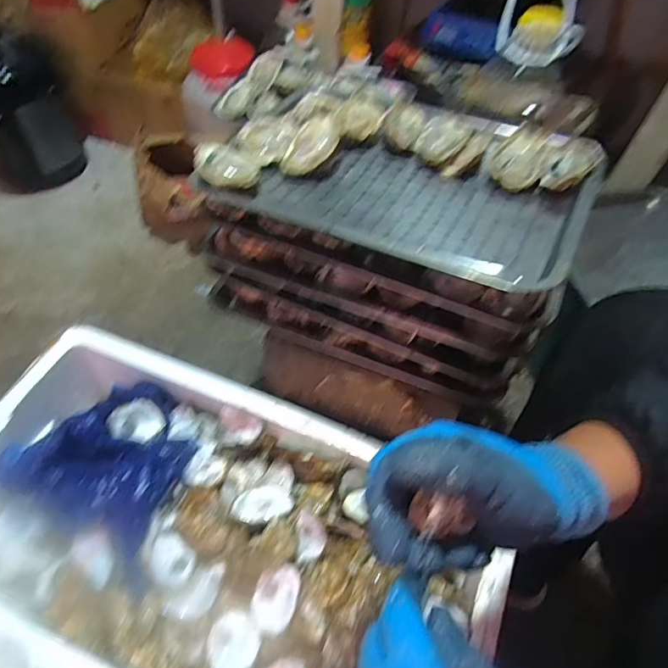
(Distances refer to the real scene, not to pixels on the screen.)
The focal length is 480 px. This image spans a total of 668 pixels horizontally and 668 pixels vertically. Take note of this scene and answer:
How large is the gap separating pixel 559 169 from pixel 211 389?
0.492 metres

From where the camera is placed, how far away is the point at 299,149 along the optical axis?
1.915ft

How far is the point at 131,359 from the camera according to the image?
679 mm

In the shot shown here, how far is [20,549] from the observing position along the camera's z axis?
541 mm

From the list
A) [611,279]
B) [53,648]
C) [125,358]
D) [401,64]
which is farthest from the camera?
[401,64]

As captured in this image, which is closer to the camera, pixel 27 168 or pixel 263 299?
pixel 263 299

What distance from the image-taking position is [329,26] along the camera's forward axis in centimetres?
132.8

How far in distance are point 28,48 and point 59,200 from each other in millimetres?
348

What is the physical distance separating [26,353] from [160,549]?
2.112 ft

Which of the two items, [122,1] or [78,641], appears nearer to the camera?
[78,641]

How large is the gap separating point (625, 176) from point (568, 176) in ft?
3.221

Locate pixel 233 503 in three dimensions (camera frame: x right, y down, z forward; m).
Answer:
(-0.128, 0.218, 0.574)

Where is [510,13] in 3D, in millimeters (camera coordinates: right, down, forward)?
(311, -559, 976)

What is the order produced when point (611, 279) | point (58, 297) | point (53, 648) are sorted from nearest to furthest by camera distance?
point (53, 648) < point (611, 279) < point (58, 297)

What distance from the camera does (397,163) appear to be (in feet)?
1.976

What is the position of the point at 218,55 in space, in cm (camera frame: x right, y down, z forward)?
(-27.9, -63.7, 122.6)

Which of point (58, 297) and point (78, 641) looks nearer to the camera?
point (78, 641)

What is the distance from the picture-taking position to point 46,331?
984mm

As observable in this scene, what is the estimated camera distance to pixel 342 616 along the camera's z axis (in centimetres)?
47.1

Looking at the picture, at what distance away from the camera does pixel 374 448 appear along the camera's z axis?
2.041ft

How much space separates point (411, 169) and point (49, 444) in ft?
1.815

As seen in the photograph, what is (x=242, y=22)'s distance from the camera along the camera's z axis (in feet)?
5.978

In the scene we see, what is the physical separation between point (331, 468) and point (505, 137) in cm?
45.4
